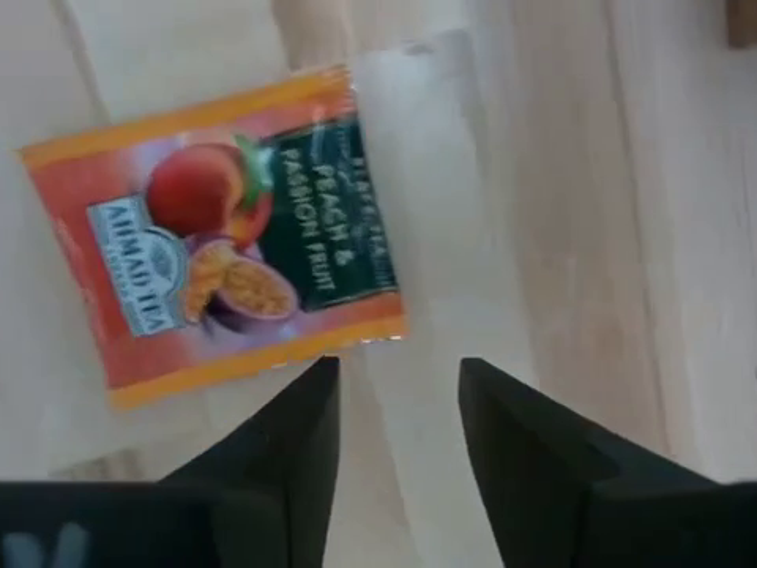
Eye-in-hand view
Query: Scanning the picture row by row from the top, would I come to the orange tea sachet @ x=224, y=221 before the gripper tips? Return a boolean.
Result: True
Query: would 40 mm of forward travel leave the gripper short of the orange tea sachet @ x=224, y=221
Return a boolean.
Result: False
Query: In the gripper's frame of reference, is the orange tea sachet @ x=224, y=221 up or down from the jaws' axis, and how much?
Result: 28 mm up
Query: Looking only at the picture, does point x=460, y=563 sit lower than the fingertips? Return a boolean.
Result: True
